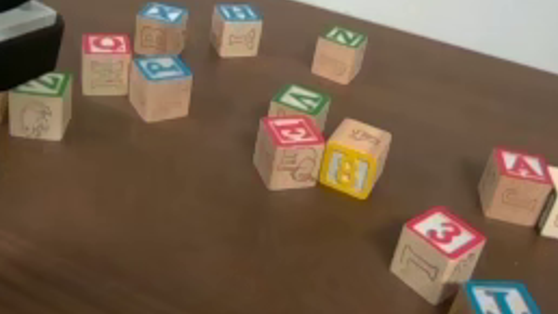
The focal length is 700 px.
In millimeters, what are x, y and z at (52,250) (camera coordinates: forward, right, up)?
(340, -109, -45)

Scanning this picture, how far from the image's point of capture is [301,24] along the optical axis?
60.0 cm

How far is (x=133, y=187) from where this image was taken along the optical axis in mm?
388

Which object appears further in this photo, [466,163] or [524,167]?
[466,163]

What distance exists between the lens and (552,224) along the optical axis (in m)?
0.408

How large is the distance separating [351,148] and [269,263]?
0.086 m

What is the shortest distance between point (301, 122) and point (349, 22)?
0.238 metres

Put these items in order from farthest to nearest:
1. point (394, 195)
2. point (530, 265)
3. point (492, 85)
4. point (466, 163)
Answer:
point (492, 85) → point (466, 163) → point (394, 195) → point (530, 265)

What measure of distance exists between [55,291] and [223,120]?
0.574ft

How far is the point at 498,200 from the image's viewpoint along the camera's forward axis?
16.45 inches

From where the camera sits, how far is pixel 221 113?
46.5 cm

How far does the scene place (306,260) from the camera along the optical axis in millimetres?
364

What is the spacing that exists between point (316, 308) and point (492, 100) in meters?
0.276

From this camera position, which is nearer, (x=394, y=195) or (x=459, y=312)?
(x=459, y=312)

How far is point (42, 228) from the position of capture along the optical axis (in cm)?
35.0

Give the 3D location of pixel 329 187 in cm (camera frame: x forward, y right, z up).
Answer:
(41.8, 2.9, -1.7)

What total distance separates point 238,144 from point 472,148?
0.529ft

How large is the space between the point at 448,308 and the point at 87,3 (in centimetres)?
38.0

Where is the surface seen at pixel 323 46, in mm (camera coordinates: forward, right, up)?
(521, 33, 83)

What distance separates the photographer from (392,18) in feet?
2.048

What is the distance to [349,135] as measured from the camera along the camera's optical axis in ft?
1.345

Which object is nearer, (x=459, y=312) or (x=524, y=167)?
(x=459, y=312)

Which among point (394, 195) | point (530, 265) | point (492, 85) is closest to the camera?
point (530, 265)
